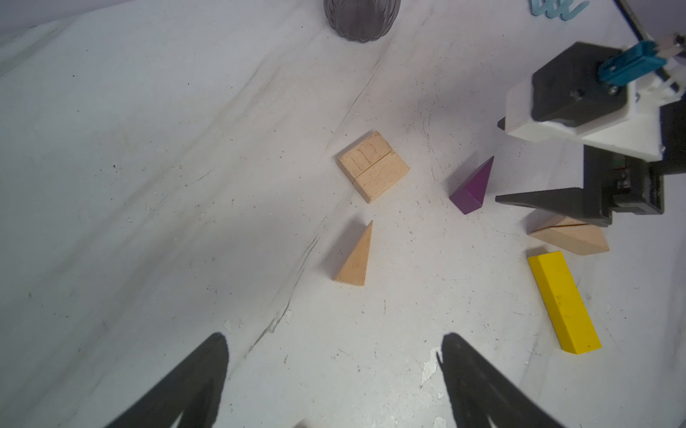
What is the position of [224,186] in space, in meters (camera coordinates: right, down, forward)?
(-0.120, -0.025, 0.255)

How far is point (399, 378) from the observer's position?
0.22m

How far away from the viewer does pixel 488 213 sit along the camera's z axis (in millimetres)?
276

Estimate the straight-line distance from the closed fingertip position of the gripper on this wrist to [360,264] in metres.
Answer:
0.12

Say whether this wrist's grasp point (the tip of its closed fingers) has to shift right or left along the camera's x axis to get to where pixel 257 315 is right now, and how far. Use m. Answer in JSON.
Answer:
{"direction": "left", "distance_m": 0.075}

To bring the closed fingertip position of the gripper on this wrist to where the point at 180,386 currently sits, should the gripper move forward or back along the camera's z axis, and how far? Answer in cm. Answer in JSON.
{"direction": "back", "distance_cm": 2.7}

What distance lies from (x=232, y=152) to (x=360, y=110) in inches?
6.26

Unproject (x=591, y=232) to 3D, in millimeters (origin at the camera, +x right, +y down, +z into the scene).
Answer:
(264, 21, 250)

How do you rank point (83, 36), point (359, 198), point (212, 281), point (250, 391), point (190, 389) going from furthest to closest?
point (83, 36) > point (359, 198) > point (212, 281) > point (250, 391) > point (190, 389)

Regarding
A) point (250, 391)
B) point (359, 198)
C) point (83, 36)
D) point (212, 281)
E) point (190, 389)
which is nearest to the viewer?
point (190, 389)

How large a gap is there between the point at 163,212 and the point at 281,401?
0.659 ft

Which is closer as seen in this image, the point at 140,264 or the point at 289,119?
the point at 140,264

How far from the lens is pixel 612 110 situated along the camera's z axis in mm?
135

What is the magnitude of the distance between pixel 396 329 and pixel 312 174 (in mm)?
172

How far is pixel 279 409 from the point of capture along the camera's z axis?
204 millimetres

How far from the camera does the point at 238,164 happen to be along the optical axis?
10.35 inches

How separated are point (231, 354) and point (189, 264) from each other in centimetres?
8.7

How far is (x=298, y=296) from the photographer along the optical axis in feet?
0.76

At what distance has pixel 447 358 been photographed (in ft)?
0.30

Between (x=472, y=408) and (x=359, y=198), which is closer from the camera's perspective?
(x=472, y=408)

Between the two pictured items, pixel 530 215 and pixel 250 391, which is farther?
pixel 530 215

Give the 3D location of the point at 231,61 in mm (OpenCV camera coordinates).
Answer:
(-133, -175, 300)

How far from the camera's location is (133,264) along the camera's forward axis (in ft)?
0.74

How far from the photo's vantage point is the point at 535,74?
0.533 feet

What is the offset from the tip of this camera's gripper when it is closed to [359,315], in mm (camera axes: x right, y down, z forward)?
(21, 43, 136)

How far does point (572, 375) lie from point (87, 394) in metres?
0.44

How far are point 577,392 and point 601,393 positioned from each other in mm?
25
